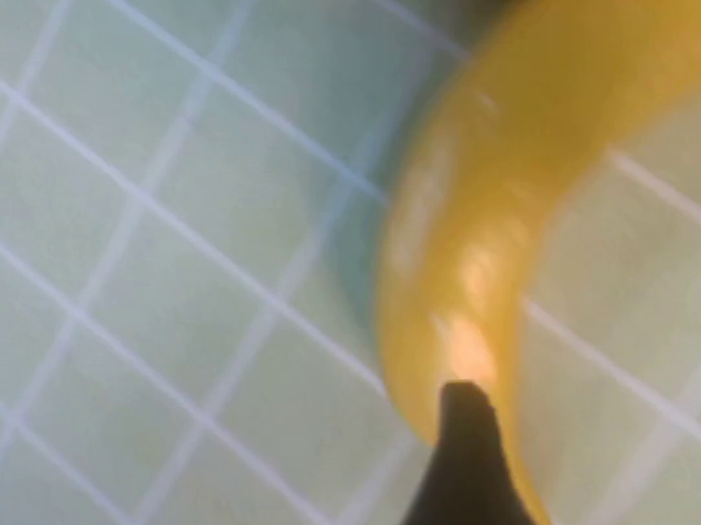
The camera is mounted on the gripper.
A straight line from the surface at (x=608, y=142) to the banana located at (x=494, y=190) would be 27 millimetres long.
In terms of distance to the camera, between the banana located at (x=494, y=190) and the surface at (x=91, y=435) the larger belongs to the surface at (x=91, y=435).
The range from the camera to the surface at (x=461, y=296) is 185 millimetres.
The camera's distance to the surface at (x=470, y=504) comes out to 80 millimetres.
